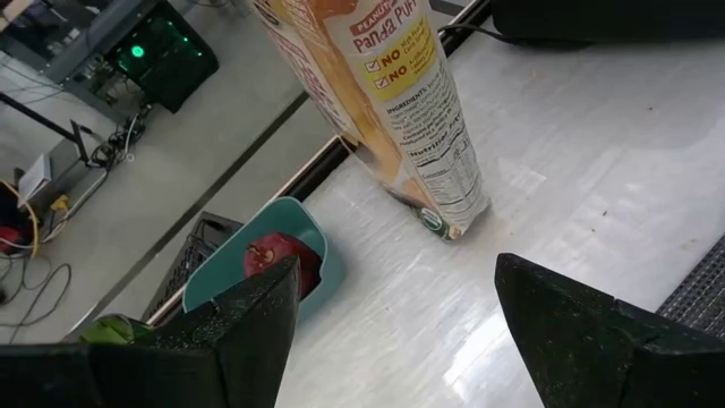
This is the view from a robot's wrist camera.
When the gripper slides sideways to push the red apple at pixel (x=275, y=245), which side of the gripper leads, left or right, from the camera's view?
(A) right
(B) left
(B) left
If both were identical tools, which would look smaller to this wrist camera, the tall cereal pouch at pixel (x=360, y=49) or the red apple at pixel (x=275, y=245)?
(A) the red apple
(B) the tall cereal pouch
(A) the red apple
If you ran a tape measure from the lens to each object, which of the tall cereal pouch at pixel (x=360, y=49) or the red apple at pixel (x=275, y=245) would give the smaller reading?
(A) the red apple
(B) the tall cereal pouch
(B) the tall cereal pouch
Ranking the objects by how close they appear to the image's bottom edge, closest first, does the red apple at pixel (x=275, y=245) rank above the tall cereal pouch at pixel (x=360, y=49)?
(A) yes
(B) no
(A) yes
